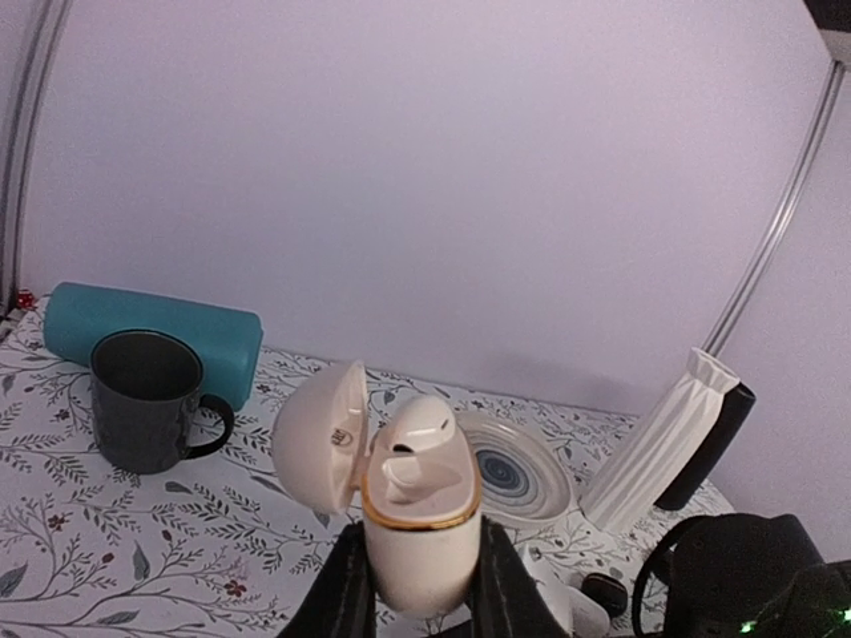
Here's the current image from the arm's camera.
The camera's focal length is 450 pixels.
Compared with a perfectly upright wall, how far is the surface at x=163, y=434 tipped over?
Approx. 6 deg.
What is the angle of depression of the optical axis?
Approx. 21 deg.
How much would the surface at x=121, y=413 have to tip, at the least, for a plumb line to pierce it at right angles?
Approx. 86 deg.
